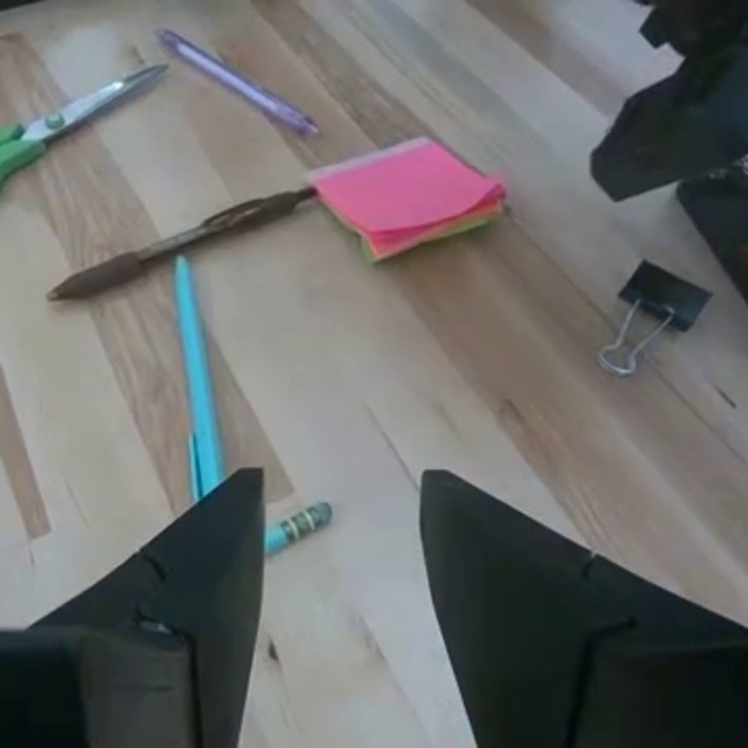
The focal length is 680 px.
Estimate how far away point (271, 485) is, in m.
0.264
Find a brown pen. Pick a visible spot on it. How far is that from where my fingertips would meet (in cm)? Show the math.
Where the fingertips would meet: at (346, 493), depth ≈ 10.9 cm
Brown pen: at (258, 210), depth ≈ 34.0 cm
Ahead = object depth − fingertip depth = 34.0 − 10.9 = 23.1 cm
Right of the fingertips ≈ -2.2 cm
Down from the fingertips ≈ -10.3 cm
Distance = √(ahead² + right² + down²) = √(23.1² + (-2.2)² + (-10.3)²) = 25.4 cm
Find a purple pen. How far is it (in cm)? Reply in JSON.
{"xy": [248, 90], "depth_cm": 39.8}
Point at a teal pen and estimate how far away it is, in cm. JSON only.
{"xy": [206, 443], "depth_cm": 26.8}
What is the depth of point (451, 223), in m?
0.321
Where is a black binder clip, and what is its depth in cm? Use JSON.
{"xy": [663, 294], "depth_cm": 29.8}
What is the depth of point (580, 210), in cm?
34.5
